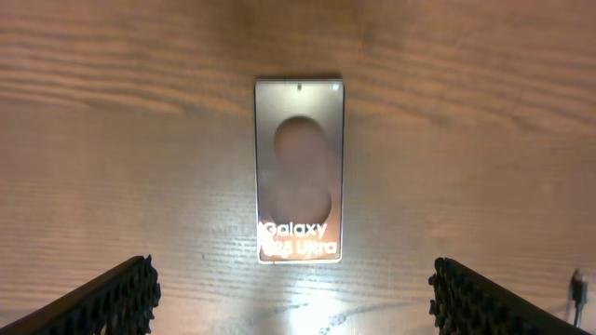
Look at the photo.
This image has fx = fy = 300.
The distance from the camera to the spot at pixel [459, 126] comes out to twenty-eight centimetres.
Taking depth into account, the spot at pixel [459, 126] and the spot at pixel [441, 120] are two centimetres apart.
Of the spot at pixel [467, 313] and the spot at pixel [392, 199], the shallower in depth is the spot at pixel [467, 313].
The camera sees the spot at pixel [10, 275] at a depth of twenty-seven centimetres.
The camera is separated from the spot at pixel [34, 267] by twenty-seven centimetres.
The spot at pixel [441, 120] sits twenty-eight centimetres from the camera.
In this image, the depth of the spot at pixel [480, 158] is roughly twenty-nine centimetres.
